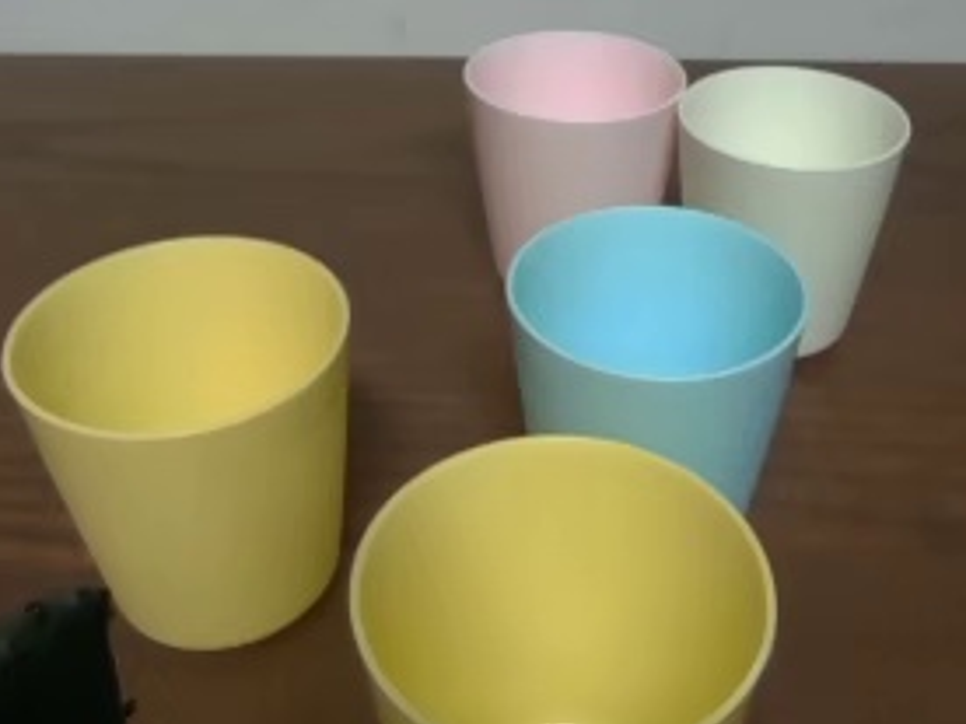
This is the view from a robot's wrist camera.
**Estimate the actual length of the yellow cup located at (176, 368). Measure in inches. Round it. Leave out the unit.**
4

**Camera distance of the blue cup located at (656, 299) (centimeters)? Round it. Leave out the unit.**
32

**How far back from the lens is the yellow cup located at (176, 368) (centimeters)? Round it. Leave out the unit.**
29

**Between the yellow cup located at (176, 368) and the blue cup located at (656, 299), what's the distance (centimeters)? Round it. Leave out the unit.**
13

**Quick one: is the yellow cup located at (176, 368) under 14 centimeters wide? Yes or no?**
yes

